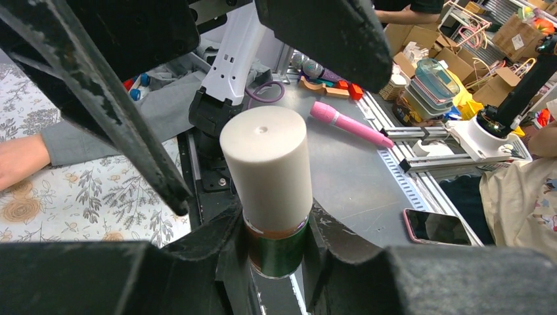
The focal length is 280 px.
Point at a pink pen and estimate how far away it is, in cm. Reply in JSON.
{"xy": [324, 111], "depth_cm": 71.8}
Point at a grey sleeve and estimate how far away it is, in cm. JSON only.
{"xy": [74, 147], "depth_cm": 47.7}
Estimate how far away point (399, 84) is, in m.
2.433
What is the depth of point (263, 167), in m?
0.069
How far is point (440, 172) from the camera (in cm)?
76.6
